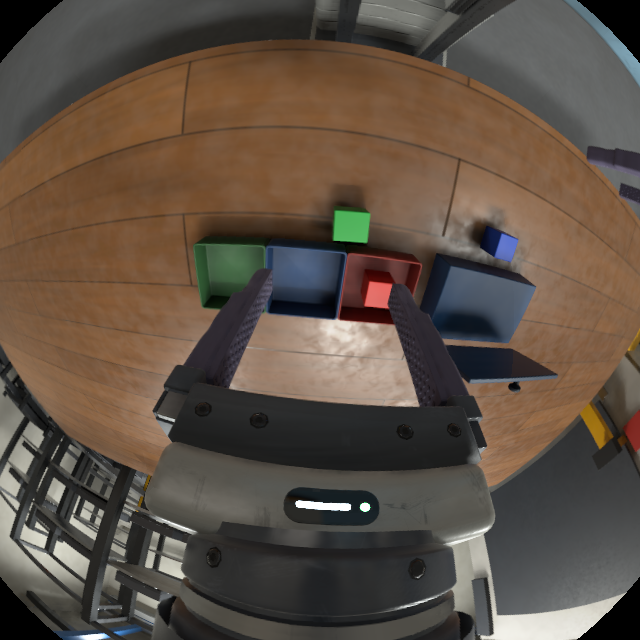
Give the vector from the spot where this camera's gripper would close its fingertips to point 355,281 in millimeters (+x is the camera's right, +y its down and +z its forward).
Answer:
(53, -43, 253)

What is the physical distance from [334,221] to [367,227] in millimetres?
47

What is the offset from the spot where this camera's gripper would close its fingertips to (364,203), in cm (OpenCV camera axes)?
(6.0, -15.6, 18.0)

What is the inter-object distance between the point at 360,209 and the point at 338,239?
2.27 inches

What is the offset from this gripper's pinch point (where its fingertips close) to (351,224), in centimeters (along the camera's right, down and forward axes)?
(3.6, -11.0, 15.8)

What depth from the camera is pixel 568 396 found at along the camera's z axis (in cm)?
68.6

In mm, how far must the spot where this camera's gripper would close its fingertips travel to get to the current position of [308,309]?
264

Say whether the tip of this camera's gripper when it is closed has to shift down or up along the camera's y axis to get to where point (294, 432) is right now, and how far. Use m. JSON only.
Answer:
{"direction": "down", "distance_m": 0.050}

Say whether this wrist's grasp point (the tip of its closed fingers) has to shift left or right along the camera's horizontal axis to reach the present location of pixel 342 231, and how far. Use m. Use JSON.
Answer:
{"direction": "right", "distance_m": 0.023}

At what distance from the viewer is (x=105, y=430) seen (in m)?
0.901

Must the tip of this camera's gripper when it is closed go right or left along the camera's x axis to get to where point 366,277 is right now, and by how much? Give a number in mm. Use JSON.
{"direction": "right", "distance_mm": 66}

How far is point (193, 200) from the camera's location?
1.112 feet

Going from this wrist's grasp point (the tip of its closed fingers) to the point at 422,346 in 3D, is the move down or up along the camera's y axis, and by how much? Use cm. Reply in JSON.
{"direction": "down", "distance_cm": 3.5}

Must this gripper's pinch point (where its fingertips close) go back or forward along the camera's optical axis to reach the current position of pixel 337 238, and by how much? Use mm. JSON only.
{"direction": "forward", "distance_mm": 170}

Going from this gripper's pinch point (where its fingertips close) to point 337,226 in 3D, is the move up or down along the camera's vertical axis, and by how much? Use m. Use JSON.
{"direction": "up", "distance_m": 0.107}

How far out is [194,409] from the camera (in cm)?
5.5

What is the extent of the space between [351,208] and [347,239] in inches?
1.95

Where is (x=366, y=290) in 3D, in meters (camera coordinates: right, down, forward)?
(0.072, -0.046, 0.377)

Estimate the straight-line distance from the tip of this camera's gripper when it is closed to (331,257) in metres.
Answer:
0.243

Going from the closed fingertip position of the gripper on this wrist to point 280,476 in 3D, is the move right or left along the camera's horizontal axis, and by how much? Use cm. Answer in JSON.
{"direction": "left", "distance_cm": 1.6}
